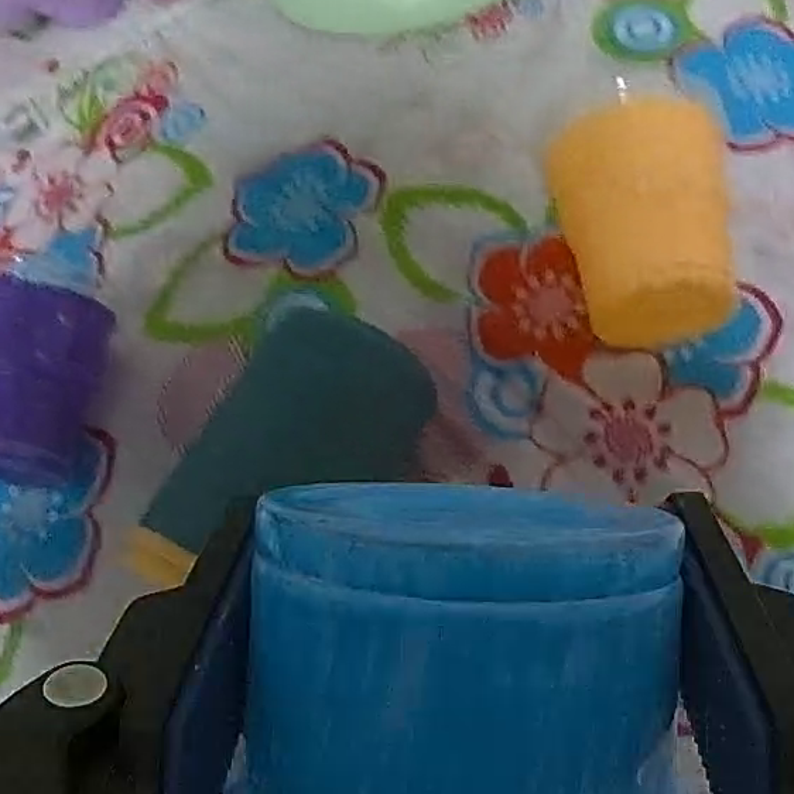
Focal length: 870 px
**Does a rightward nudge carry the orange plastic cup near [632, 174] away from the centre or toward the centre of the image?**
away from the centre

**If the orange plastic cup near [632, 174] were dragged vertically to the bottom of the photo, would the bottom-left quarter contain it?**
no

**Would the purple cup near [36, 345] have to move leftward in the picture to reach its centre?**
no

